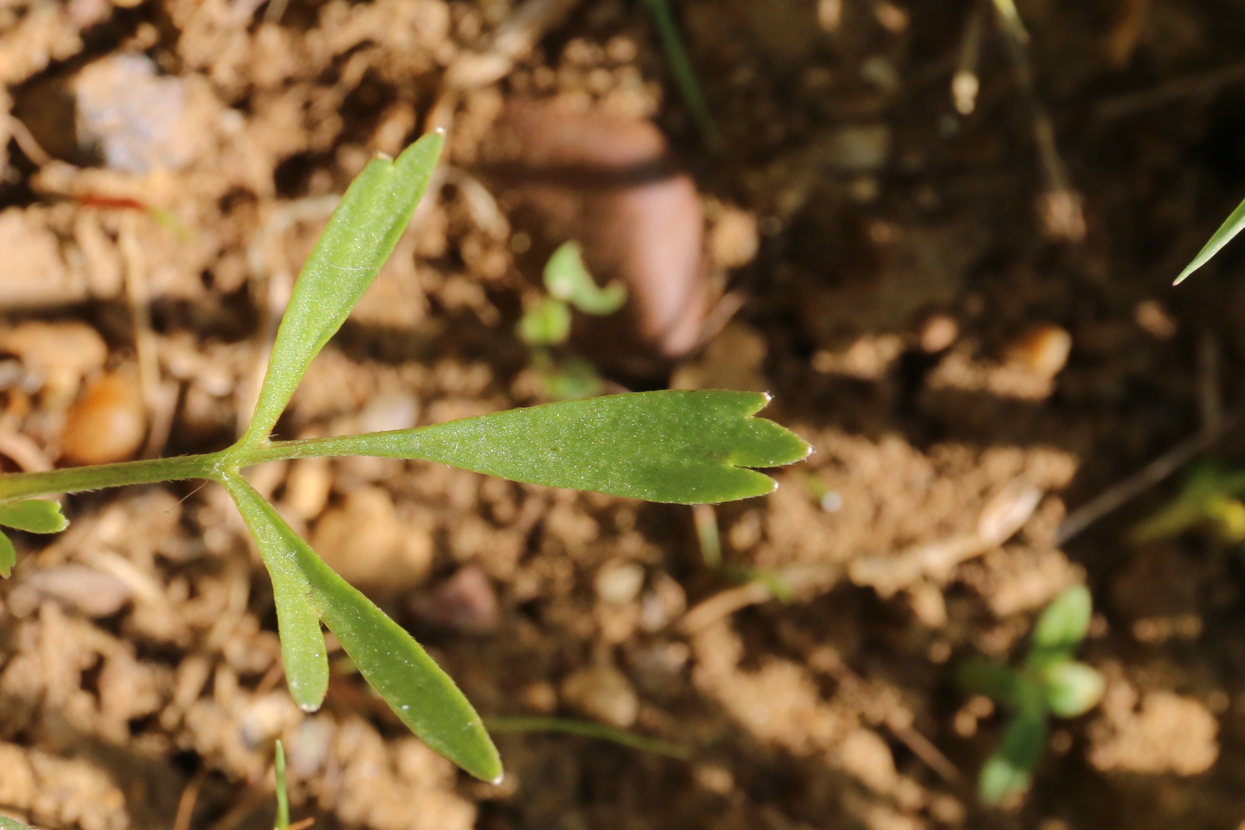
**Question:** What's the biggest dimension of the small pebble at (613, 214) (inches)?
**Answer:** 0.7 in

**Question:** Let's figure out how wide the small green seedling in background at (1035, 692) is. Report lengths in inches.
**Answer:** 0.3 in

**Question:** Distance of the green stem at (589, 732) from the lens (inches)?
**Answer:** 3.5 in

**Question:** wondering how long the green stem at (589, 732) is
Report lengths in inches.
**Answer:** 0.5 in

